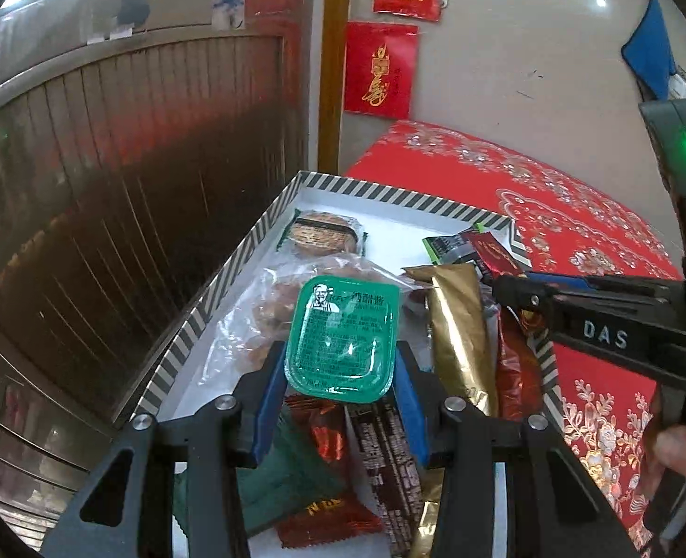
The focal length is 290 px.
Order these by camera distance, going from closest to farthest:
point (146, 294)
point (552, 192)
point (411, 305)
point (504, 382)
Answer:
1. point (504, 382)
2. point (411, 305)
3. point (146, 294)
4. point (552, 192)

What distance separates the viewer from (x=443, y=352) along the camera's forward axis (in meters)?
0.13

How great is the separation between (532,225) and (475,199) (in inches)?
3.43

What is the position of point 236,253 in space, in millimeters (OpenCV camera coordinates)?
(-71, -17, 182)

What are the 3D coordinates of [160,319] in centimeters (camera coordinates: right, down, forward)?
(-27.7, 6.3, 37.2)

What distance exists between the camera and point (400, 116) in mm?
622

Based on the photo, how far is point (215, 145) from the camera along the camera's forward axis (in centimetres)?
38.0

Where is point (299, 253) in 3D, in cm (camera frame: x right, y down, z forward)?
(-3.3, -1.9, 22.0)

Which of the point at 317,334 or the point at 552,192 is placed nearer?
the point at 317,334

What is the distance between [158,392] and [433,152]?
0.51 metres

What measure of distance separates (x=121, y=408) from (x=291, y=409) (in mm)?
378

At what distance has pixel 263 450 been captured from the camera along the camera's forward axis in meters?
0.07

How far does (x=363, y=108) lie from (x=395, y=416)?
2.384 feet

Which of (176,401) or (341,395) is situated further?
(176,401)

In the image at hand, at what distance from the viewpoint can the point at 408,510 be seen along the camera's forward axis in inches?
3.83

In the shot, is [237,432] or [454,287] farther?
[454,287]

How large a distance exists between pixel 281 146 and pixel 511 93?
0.56m

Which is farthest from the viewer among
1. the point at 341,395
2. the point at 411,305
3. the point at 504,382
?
the point at 411,305

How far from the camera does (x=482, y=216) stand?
25.4cm

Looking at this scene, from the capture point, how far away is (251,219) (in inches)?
21.73

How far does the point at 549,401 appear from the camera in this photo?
0.428ft

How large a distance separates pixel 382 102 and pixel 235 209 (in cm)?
44.8

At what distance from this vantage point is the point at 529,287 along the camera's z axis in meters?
0.13
